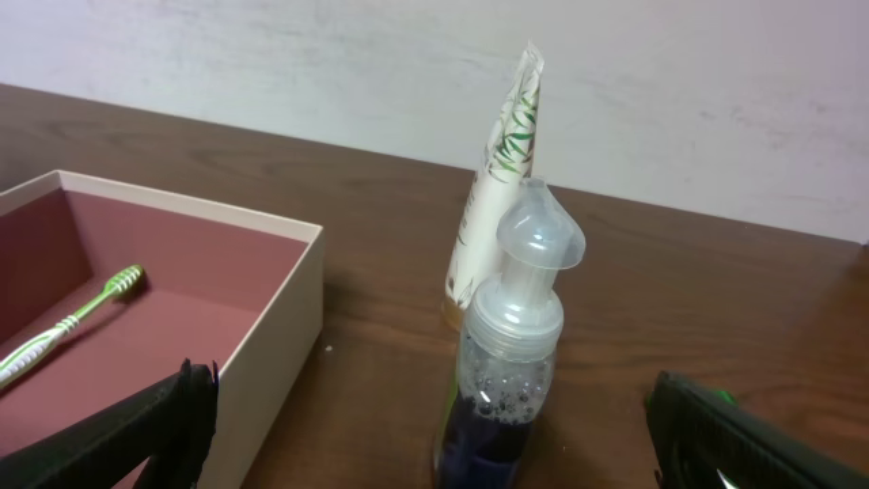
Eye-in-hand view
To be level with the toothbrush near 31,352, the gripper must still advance 0.134 m.
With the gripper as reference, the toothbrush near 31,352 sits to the left.
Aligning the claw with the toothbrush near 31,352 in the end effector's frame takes 0.236 m left and 0.094 m down.
